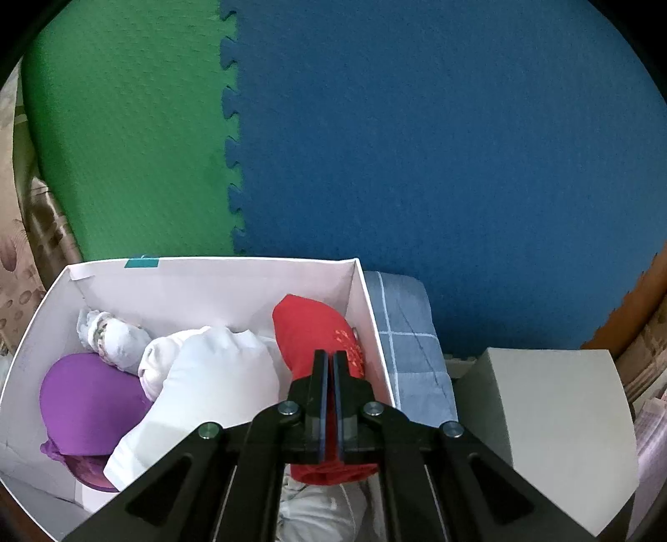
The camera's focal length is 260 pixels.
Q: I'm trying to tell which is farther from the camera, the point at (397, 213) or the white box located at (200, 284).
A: The point at (397, 213) is further away.
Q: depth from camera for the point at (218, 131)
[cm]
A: Maybe 27.5 centimetres.
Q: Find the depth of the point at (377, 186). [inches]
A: About 12.1 inches from the camera.
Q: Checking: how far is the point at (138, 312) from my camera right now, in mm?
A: About 197 millimetres.
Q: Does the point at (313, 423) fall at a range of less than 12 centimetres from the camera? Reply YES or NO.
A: YES
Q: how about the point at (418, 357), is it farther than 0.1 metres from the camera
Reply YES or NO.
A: YES
